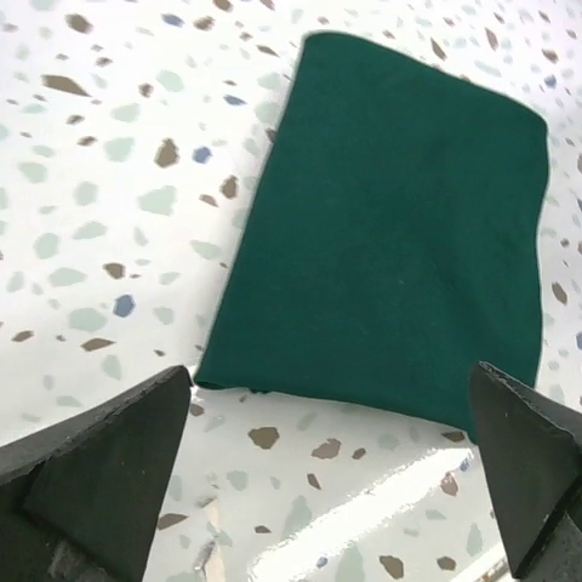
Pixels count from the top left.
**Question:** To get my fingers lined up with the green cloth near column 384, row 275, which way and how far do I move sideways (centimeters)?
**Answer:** 2.8 cm to the right.

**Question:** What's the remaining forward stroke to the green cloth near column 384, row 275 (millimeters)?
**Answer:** 131 mm.

